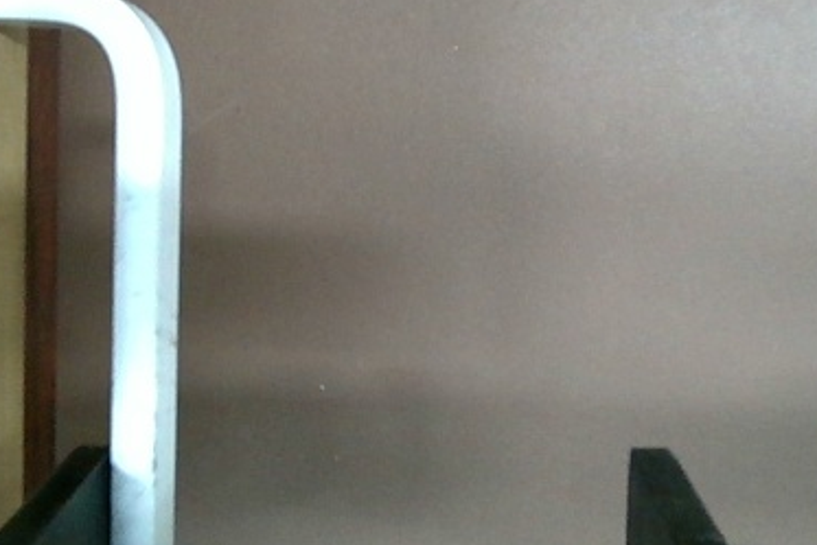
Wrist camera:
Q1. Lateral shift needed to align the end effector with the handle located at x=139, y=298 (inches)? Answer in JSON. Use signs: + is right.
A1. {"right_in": -1.4}

